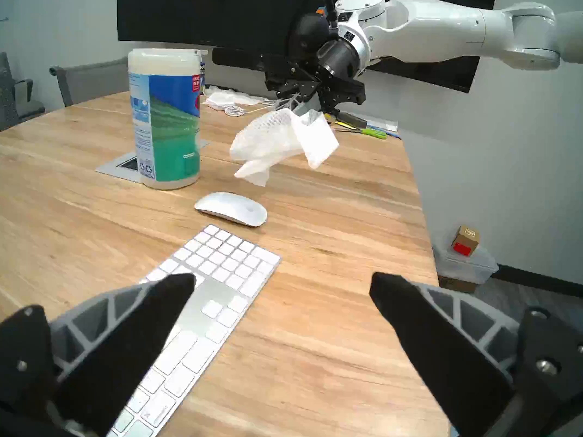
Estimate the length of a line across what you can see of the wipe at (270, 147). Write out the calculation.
Physical span ≈ 12.0 cm
Edges: (233, 160), (330, 128)
Span in the image = √((330 - 233)² + (160 - 128)²) = 102 px
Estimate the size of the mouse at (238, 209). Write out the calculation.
Physical span ≈ 10.8 cm
Edges: (201, 198), (267, 218)
Span in the image = √((267 - 201)² + (218 - 198)²) = 69 px
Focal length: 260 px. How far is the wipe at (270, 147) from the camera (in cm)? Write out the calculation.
Distance from the camera = focal length × physical span / span in the image = 260 × 12.0 / 102 = 30.6 cm
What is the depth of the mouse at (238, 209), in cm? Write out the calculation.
Distance from the camera = focal length × physical span / span in the image = 260 × 10.8 / 69 = 40.7 cm
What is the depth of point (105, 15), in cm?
125.3
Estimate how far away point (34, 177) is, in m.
0.417
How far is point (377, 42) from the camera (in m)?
0.361
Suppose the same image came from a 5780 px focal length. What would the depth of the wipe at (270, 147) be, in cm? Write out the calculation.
Distance from the camera = focal length × physical span / span in the image = 5780 × 12.0 / 102 = 680.0 cm
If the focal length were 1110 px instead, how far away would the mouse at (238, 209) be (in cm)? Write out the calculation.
Distance from the camera = focal length × physical span / span in the image = 1110 × 10.8 / 69 = 173.7 cm
